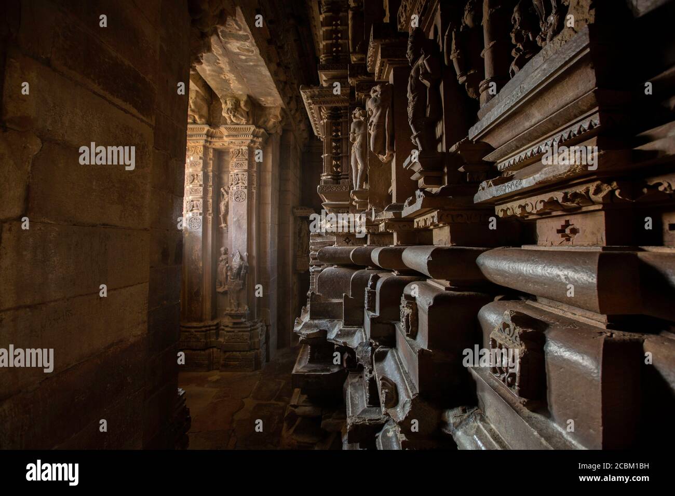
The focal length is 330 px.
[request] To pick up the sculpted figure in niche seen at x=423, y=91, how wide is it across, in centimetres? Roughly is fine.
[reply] I'd put it at 21 centimetres.
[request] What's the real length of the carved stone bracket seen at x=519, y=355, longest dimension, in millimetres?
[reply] It's about 317 millimetres long.
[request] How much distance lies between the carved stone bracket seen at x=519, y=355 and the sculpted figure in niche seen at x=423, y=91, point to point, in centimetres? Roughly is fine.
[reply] roughly 185 centimetres
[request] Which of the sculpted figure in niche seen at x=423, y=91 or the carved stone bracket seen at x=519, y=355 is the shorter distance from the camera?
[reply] the carved stone bracket
